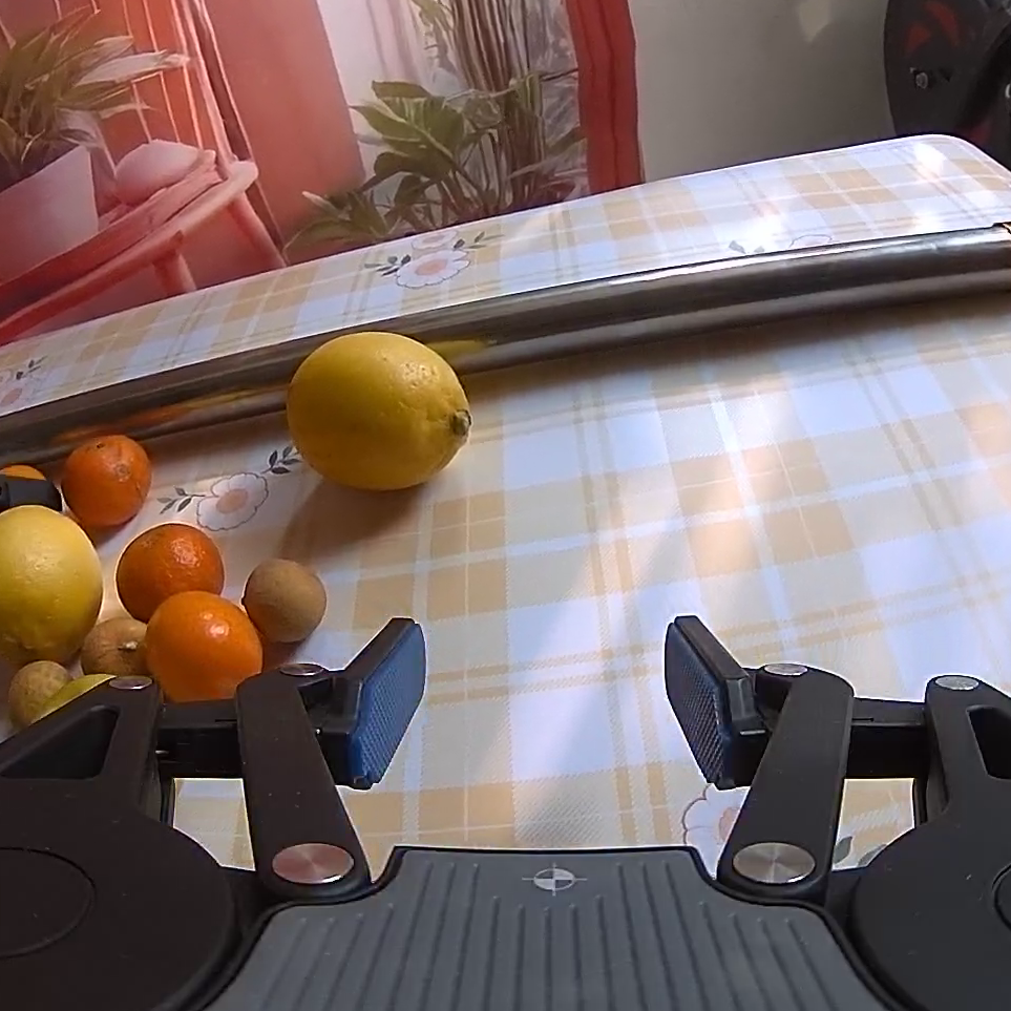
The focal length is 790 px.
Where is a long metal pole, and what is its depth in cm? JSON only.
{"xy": [740, 292], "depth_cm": 30.9}
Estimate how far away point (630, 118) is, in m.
1.030
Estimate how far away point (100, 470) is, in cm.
29.5
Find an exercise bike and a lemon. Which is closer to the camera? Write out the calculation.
Exercise bike: pixel (997, 55), depth ≈ 84.7 cm
Lemon: pixel (379, 411), depth ≈ 25.9 cm
Compare the depths: 25.9 < 84.7
Closer to the camera: lemon
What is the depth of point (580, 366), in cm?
32.6
